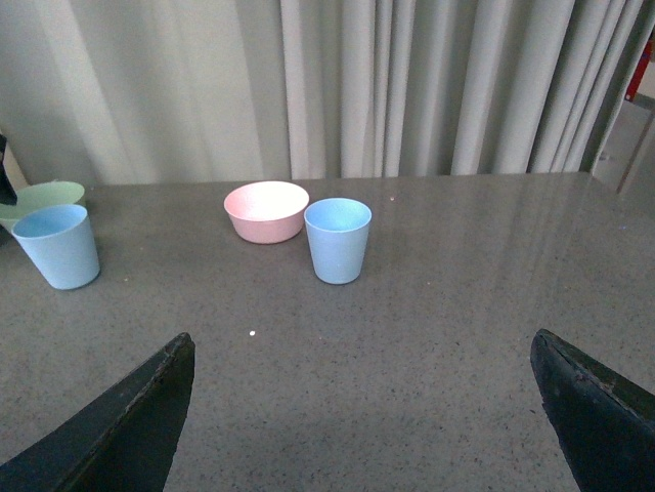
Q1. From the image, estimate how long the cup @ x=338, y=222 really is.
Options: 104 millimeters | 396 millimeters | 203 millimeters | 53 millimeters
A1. 104 millimeters

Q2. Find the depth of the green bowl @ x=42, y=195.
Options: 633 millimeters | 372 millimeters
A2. 633 millimeters

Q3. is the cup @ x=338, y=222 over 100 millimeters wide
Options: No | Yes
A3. No

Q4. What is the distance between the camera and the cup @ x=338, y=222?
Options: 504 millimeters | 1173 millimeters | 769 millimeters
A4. 504 millimeters

